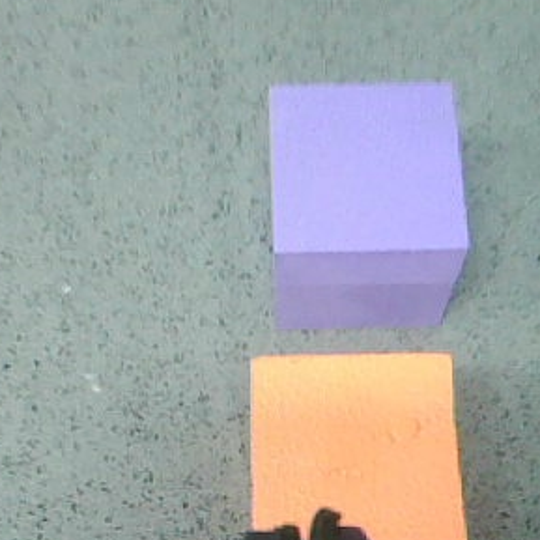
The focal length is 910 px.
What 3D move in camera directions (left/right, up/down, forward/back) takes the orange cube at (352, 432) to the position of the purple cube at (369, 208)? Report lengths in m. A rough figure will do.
right: 0.01 m, up: 0.07 m and forward: 0.03 m

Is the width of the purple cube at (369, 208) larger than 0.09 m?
nope

